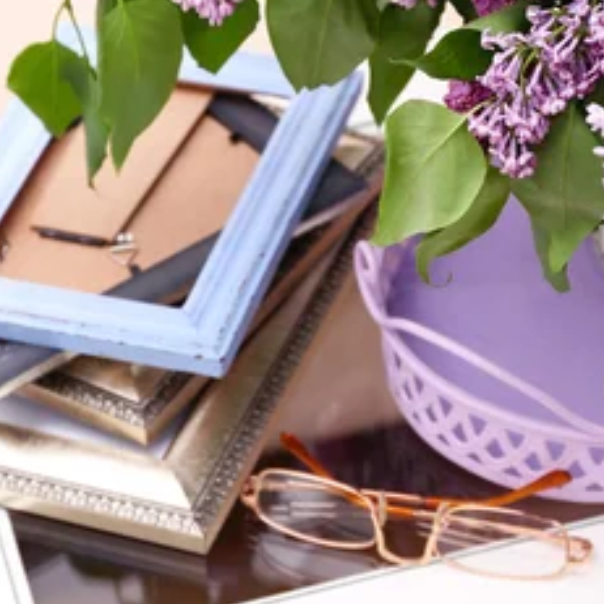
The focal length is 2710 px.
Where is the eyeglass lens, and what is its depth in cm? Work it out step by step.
Pixel: (503, 545)
Opposite edges: (437, 532), (568, 553)
Size in pixels = sqrt((568 - 437)**2 + (553 - 532)**2) = 133 px
Real size ~ 5.1 cm
Distance = focal length * real size / size in pixels = 2710 * 5.1 / 133 = 103.9 cm
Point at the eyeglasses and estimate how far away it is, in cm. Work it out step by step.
Pixel: (424, 516)
Opposite edges: (241, 492), (592, 553)
Size in pixels = sqrt((592 - 241)**2 + (553 - 492)**2) = 356 px
Real size ~ 13.9 cm
Distance = focal length * real size / size in pixels = 2710 * 13.9 / 356 = 105.8 cm
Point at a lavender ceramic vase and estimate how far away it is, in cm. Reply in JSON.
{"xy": [560, 375], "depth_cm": 106.0}
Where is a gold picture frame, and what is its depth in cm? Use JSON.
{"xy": [121, 380], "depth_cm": 108.3}
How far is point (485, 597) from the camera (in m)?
1.030
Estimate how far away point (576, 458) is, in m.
1.049
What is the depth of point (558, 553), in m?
1.044
